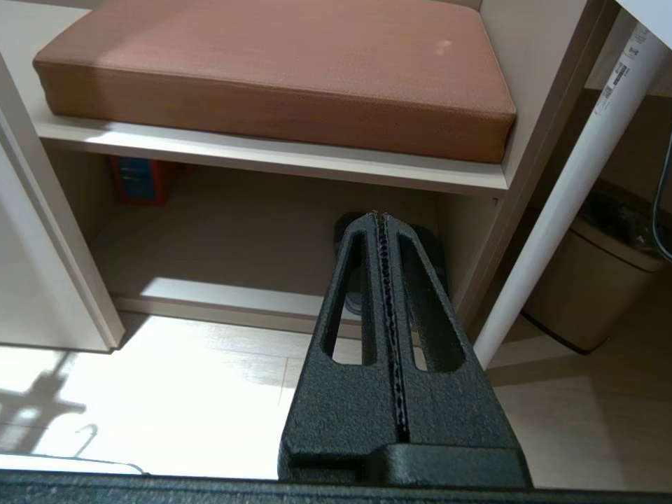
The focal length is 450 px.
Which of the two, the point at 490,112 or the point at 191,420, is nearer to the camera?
the point at 490,112

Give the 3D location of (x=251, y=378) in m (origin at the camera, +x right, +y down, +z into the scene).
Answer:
(-0.162, 0.241, 0.854)

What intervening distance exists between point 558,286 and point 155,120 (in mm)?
796

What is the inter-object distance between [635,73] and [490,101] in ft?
0.671

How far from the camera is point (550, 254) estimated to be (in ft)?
1.958

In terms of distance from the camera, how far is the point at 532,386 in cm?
88.9

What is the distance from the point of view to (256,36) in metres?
0.697

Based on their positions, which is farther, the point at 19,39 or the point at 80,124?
the point at 19,39

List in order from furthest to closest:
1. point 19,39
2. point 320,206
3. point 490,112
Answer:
point 320,206
point 19,39
point 490,112

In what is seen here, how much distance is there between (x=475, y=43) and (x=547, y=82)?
255mm

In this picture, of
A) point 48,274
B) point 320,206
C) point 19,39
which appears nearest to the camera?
point 48,274

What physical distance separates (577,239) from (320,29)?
1.920 ft

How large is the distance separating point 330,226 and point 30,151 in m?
0.609

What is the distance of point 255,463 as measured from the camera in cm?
75.2

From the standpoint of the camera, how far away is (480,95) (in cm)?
62.3

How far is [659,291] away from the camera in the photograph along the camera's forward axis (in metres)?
1.069

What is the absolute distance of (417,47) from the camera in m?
0.712

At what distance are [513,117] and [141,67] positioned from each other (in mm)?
515

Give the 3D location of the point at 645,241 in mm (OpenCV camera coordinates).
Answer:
(527, -18, 765)

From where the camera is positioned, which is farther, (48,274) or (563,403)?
(563,403)

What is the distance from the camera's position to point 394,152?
66.3 centimetres

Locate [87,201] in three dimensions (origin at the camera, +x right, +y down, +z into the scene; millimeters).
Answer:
(-523, -105, 939)

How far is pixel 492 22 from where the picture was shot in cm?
75.8
